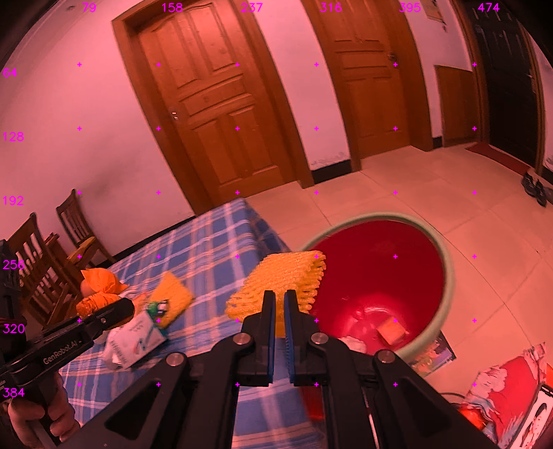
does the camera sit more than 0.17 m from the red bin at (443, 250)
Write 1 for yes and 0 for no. 1
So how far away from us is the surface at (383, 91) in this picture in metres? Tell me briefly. 1.556 m.
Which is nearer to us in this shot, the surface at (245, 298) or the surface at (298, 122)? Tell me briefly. The nearer one is the surface at (245, 298).
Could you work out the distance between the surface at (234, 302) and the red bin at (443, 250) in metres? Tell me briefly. Approximately 0.249 m.
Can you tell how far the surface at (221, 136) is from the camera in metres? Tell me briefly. Maybe 1.620 m.
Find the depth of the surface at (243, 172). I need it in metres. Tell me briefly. I'd estimate 1.806 m.
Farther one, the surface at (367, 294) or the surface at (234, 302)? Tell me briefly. The surface at (367, 294) is the more distant one.
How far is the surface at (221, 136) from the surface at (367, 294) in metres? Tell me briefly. Around 1.603 m.
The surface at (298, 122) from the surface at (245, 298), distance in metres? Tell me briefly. Just about 1.525 m.
